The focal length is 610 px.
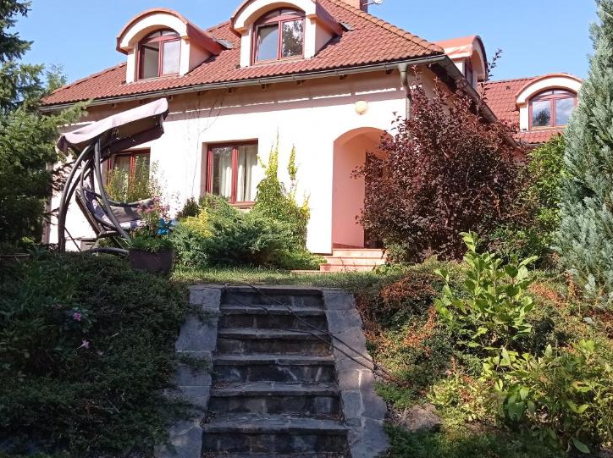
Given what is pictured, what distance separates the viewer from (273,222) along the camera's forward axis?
11130 mm

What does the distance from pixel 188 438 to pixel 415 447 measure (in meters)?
1.64

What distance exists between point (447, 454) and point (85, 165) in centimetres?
641

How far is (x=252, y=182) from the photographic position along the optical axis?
1384cm

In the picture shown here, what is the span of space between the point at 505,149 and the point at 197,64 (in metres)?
8.90

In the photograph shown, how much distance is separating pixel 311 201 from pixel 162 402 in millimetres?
8336

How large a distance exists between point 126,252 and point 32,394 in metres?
3.37

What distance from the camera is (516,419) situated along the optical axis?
4.36 metres

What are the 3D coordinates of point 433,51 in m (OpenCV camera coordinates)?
(2.39, -3.36, 11.46)

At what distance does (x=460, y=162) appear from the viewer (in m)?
8.50

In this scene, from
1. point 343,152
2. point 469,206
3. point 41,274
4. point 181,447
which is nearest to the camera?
point 181,447

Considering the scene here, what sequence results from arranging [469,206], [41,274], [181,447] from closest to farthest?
[181,447] < [41,274] < [469,206]

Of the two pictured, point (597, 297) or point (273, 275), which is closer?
point (597, 297)

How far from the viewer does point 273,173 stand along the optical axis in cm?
1309

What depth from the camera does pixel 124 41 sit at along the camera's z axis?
15391 millimetres

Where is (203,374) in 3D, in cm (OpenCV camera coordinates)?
(-86, 122, 516)

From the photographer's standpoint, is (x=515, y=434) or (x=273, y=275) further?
(x=273, y=275)

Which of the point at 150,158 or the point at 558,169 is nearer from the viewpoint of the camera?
the point at 558,169

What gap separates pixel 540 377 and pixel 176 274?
198 inches

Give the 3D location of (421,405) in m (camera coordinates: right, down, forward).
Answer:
(0.92, 1.42, 4.96)

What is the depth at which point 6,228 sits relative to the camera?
8.73 m

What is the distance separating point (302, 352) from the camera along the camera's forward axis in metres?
5.85

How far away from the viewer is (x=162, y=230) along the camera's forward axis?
7.46 m
